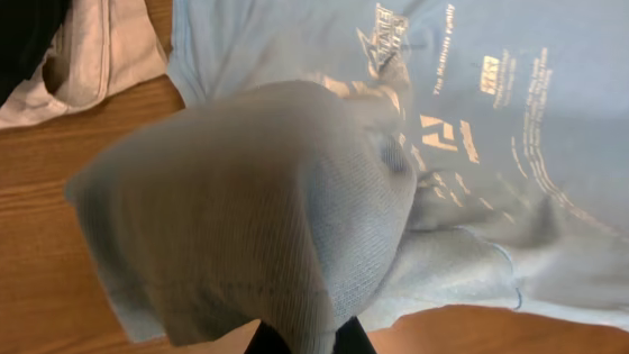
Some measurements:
Q: what depth is pixel column 425, row 18 at
Use millimetres. A rough figure will do. Just the number.
A: 387
Q: Camera-to-pixel column 100, row 16 range (millimetres)? A rough figure will do. Just the number.
A: 320
Q: how far is pixel column 555, row 1 from pixel column 425, row 18 in real life
Use millimetres. A rough figure will do. Just the number.
A: 159
Q: If you measured straight from pixel column 470, row 312 to pixel column 592, row 8 with a ruler, what would you get (millimetres)? A rough figure will do. Just the number.
A: 381
Q: Distance of pixel column 210, row 33 relative to pixel column 100, row 16 (millimetres)? A rough figure will do. Just the number.
A: 95
Q: What's the distance from my viewpoint to pixel column 508, row 224 (millimetres)? A rough figure will do. Just the number.
A: 404
Q: From this vantage point, how far off is pixel column 555, row 1 (millimetres)? A rough figure will do. Just the number.
A: 407
